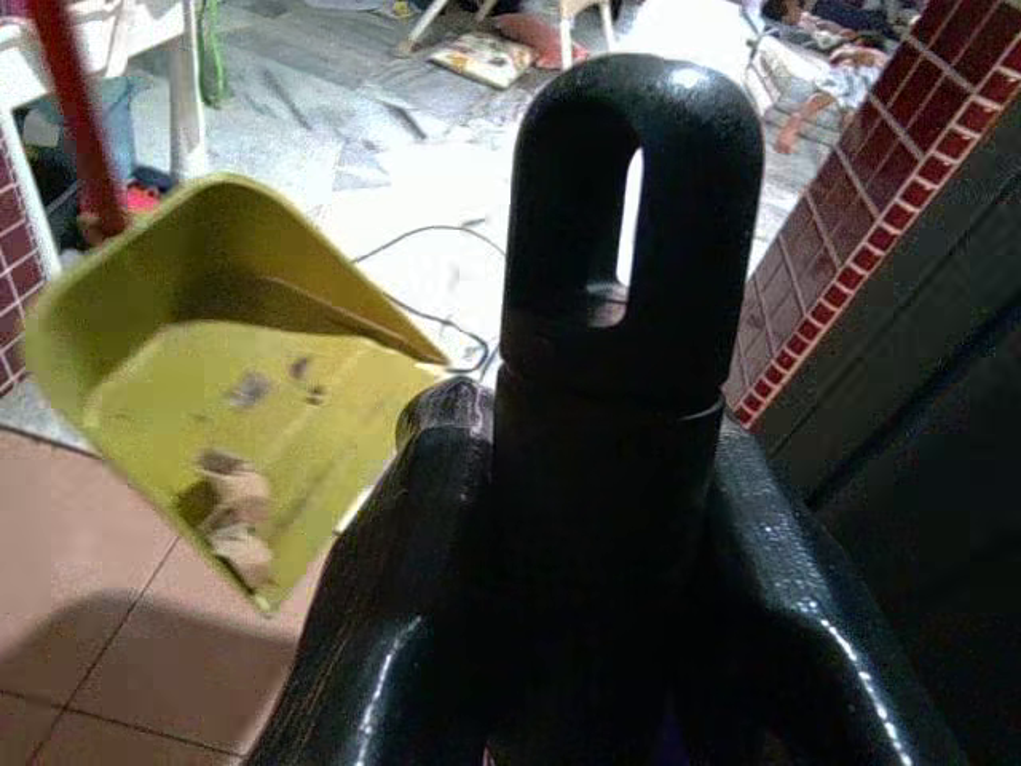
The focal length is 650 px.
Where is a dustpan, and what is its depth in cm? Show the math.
Location: (217, 331)
Edge pixels: (130, 479), (347, 263)
Size in pixels = √((347 - 130)² + (479 - 263)²) = 306 px
Actual size ≈ 24.5 cm
Depth = focal length · actual size / size in pixels = 650 · 24.5 / 306 = 52.0 cm
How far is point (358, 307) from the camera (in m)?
0.608
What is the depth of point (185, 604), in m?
0.800
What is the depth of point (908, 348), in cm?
56.8
